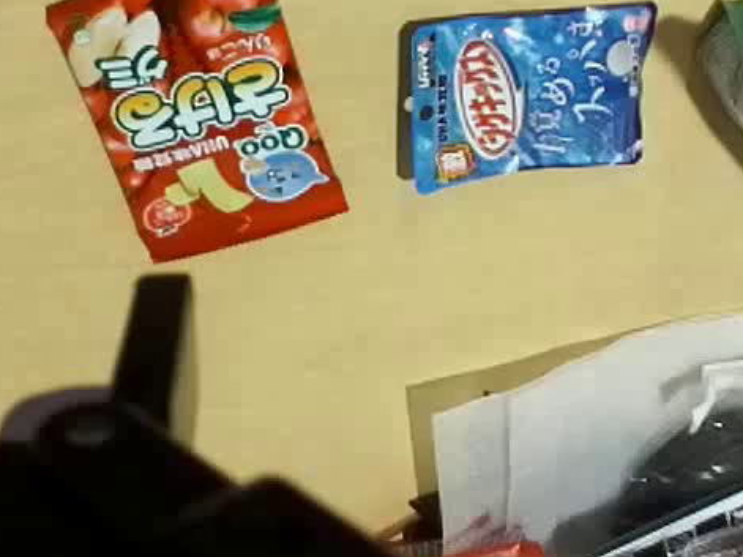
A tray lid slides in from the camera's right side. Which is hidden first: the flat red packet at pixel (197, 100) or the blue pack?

the blue pack

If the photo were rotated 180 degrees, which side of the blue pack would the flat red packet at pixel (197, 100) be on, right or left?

right

